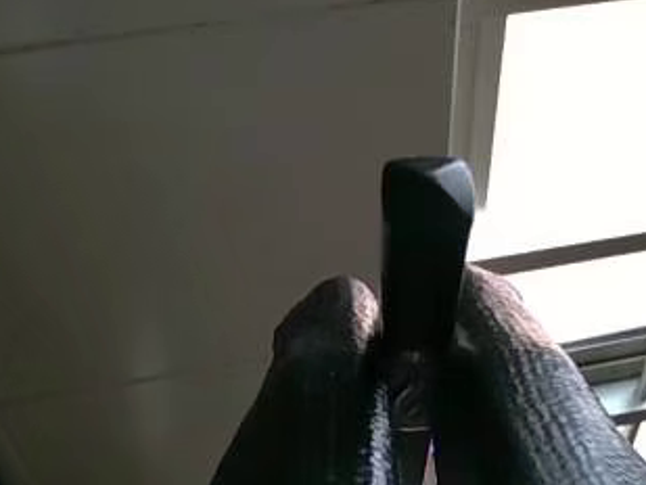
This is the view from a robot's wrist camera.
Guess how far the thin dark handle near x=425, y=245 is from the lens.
~7.6 cm
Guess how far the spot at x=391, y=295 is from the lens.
~8.0 cm
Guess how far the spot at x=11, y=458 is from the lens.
~48.8 cm
